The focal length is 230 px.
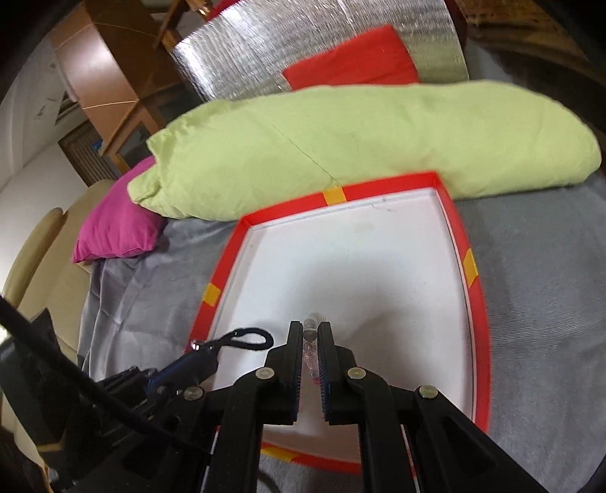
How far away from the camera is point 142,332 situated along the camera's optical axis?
331 millimetres

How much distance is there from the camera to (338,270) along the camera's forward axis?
0.223 meters

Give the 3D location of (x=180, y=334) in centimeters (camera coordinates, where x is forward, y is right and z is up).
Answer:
(28.4, -17.9, -9.5)

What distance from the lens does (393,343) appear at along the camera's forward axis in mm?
159

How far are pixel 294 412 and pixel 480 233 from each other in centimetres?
23.0

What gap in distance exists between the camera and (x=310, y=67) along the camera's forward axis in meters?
0.545

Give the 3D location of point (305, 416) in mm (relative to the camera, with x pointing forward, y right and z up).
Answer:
(152, -1, -114)

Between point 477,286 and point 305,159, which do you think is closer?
point 477,286

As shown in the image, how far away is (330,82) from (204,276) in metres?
0.667

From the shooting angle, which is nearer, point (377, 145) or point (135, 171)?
point (377, 145)

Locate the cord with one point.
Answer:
[245,337]

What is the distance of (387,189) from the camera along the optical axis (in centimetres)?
24.5

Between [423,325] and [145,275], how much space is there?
602 millimetres

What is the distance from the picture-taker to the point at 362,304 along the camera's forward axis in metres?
0.190

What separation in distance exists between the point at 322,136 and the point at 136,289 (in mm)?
540

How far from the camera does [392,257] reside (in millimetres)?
205

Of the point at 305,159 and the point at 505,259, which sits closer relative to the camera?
the point at 505,259

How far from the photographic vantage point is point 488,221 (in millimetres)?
188

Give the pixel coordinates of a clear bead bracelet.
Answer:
(311, 341)
